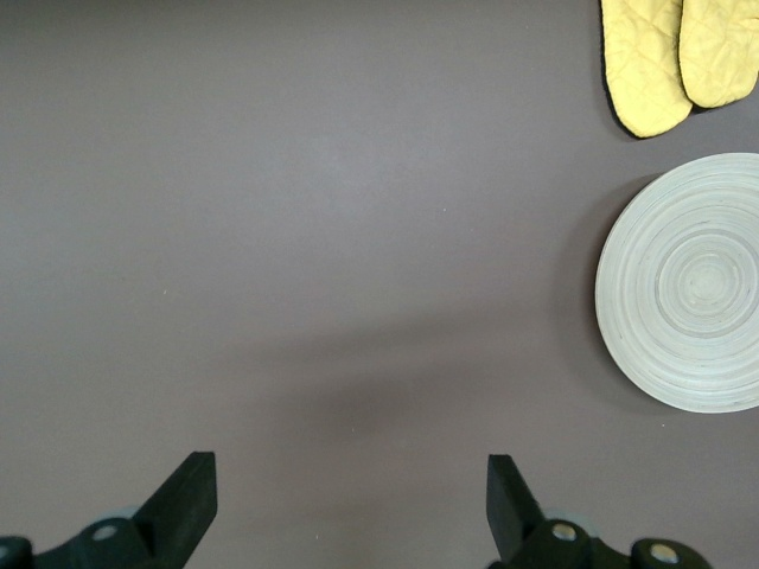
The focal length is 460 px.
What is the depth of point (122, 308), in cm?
54.0
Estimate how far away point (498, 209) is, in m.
0.534
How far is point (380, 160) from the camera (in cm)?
52.5
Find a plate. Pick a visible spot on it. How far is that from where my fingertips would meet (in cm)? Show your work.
Where the fingertips would meet: pixel (354, 463), depth ≈ 16.4 cm
Plate: pixel (678, 266), depth ≈ 53.3 cm
Ahead = object depth - fingertip depth = 53.3 - 16.4 = 36.9 cm
Right of the fingertips ≈ 35.6 cm
Down from the fingertips ≈ -9.0 cm
Straight-line distance = √(ahead² + right² + down²) = √(36.9² + 35.6² + (-9.0)²) = 52.1 cm
